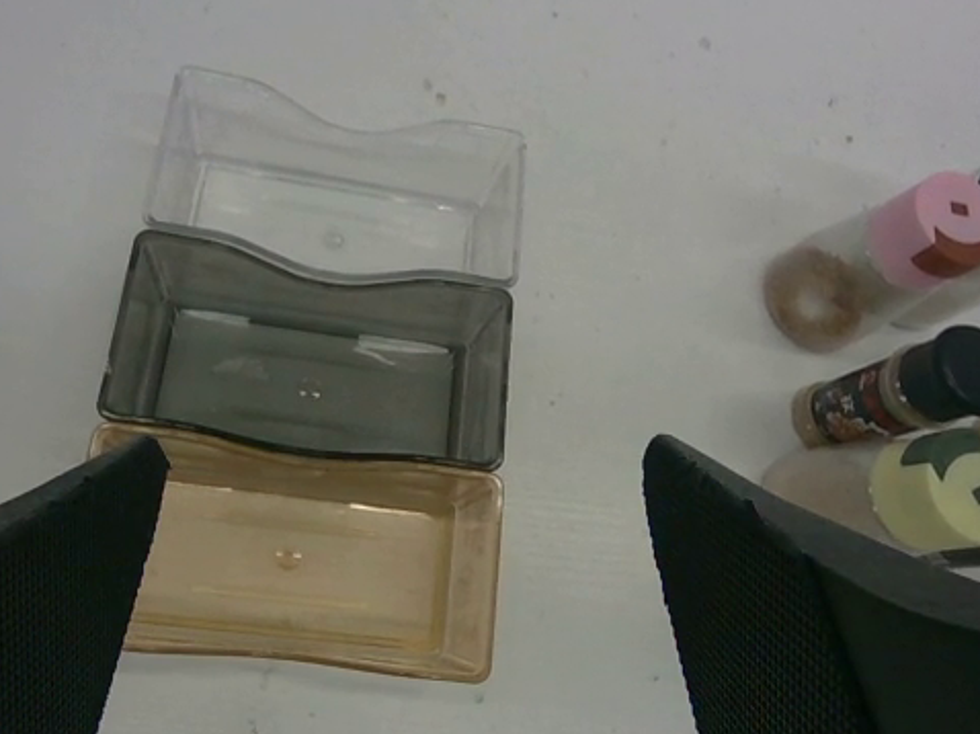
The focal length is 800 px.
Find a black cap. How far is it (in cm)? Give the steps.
Pixel: (960, 374)
Opposite edges: (937, 336), (977, 415)
Size in the image = √((977 − 937)² + (415 − 336)²) = 89 px
True size ≈ 3.6 cm
Distance = focal length × true size ÷ size in the image = 800 × 3.6 ÷ 89 = 32.4 cm
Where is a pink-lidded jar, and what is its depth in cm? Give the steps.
Pixel: (860, 271)
Opposite edges: (858, 214), (910, 307)
Size in the image = √((910 − 858)² + (307 − 214)²) = 107 px
True size ≈ 5.2 cm
Distance = focal length × true size ÷ size in the image = 800 × 5.2 ÷ 107 = 38.9 cm
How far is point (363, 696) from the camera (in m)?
0.351
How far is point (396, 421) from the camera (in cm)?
38.8
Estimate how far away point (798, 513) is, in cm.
10.7
